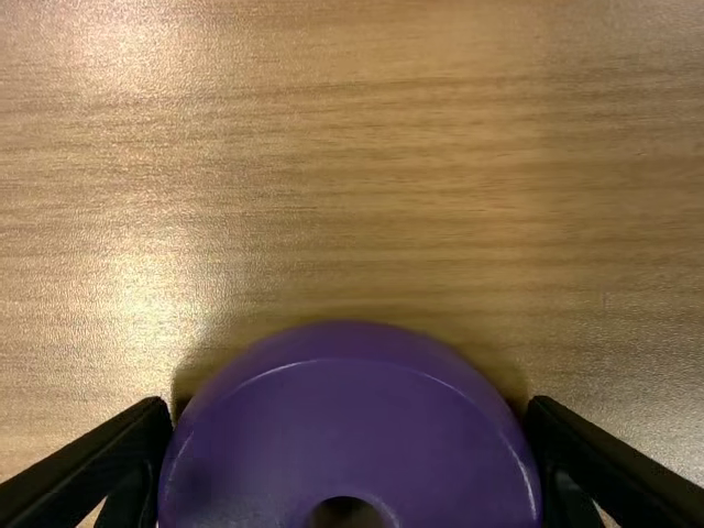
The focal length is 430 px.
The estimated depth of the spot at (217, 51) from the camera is 9.0 cm.
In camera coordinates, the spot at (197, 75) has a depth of 9.1 cm.
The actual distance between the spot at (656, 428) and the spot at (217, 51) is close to 13.0 cm.
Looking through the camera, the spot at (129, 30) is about 9.0 cm away.
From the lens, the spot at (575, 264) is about 9.3 cm away.
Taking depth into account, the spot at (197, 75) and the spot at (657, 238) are 10.5 cm apart.
